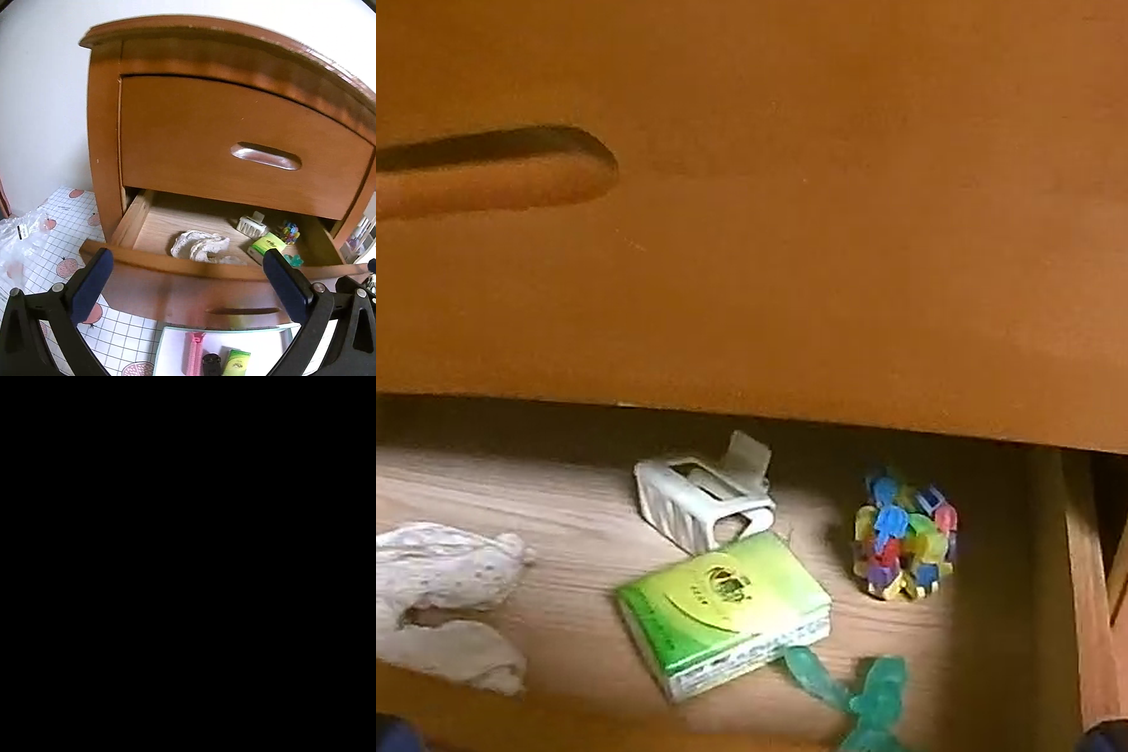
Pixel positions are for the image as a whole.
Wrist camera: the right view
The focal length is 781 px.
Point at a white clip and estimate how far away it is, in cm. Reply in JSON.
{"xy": [703, 498], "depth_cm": 30.2}
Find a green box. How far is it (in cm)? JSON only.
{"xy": [728, 613], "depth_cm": 26.4}
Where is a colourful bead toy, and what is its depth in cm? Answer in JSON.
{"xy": [905, 544], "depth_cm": 27.5}
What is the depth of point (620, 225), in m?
0.189
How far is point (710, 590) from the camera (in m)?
0.272
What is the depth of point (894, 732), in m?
0.243
